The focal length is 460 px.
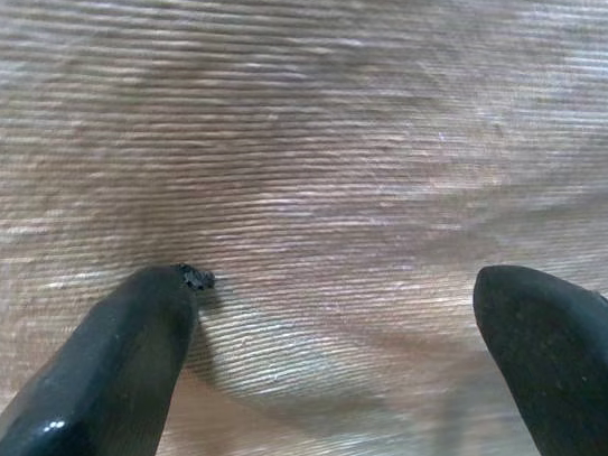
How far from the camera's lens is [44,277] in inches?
3.48

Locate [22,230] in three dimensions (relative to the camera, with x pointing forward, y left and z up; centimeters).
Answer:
(8.2, 5.2, 0.0)

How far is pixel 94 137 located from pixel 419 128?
2.40 inches

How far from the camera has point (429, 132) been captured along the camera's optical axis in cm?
9.3

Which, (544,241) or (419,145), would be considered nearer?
(419,145)

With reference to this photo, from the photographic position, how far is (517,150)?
0.100m

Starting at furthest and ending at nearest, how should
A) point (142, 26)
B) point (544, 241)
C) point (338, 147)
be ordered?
point (544, 241), point (338, 147), point (142, 26)

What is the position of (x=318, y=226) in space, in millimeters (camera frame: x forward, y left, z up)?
(100, -3, 0)

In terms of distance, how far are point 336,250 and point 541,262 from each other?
62 millimetres

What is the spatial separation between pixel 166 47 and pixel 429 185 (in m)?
0.060

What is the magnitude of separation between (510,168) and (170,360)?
0.269 ft

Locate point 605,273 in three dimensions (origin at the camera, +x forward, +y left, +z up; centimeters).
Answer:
(13.3, -8.9, -1.4)

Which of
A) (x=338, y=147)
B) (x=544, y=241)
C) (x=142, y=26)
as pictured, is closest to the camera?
(x=142, y=26)

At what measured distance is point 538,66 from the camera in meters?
0.095

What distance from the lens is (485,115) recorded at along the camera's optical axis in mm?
94

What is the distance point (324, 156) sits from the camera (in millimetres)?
91

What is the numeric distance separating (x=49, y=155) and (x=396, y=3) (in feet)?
0.214

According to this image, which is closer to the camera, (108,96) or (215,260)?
(108,96)

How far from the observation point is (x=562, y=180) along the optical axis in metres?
0.108

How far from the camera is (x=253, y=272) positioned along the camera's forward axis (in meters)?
0.103

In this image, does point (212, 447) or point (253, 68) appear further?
point (212, 447)

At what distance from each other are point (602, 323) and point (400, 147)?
4.7 cm

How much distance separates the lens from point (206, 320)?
0.107 metres
